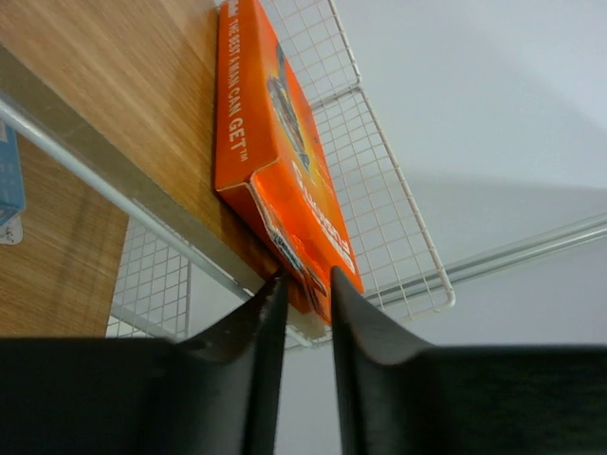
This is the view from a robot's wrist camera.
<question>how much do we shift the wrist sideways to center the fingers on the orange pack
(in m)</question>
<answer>left 0.011 metres</answer>
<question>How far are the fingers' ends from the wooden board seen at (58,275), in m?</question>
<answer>0.187 metres</answer>
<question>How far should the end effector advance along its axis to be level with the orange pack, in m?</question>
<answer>0.014 metres</answer>
